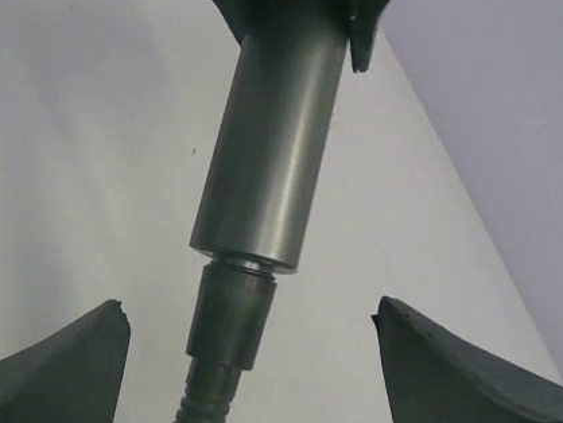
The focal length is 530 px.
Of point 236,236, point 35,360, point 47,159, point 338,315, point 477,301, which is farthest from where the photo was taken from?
point 477,301

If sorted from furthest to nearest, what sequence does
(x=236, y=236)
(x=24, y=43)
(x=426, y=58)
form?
1. (x=426, y=58)
2. (x=24, y=43)
3. (x=236, y=236)

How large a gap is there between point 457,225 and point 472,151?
10.8cm

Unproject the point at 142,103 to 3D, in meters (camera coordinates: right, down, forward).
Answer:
(-0.098, -0.076, 0.368)

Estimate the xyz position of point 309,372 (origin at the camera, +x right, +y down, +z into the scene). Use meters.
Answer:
(0.019, 0.114, 0.370)

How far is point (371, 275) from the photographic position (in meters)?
0.473

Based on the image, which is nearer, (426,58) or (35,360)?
(35,360)

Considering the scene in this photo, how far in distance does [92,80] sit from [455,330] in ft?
1.353

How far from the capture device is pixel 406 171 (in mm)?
606

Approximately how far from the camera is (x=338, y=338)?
1.335ft

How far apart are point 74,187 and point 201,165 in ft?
0.340

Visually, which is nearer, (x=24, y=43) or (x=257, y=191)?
(x=257, y=191)

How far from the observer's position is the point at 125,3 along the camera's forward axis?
0.400 m

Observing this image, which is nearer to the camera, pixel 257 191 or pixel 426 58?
pixel 257 191

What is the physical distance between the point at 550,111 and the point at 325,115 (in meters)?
0.563

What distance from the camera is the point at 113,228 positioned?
30.9cm

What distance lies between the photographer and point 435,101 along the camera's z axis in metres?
0.709

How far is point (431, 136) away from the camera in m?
0.701

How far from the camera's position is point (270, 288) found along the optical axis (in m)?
0.140

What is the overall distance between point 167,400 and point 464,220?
481mm

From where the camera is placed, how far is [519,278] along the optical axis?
0.665m

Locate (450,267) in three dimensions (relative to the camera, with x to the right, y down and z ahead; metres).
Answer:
(0.186, 0.061, 0.585)

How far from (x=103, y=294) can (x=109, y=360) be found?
0.547ft
